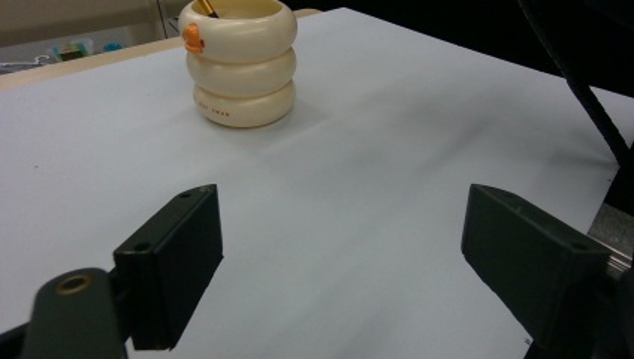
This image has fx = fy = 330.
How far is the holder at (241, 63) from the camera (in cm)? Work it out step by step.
Real size ≈ 9.5 cm
Edges: (187, 64), (295, 64)
Size in the image = 295 − 187 = 108 px
Distance from the camera = focal length × real size / size in the image = 330 × 9.5 / 108 = 29.0 cm
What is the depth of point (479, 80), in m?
0.432
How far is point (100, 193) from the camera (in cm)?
24.1
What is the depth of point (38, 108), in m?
0.321
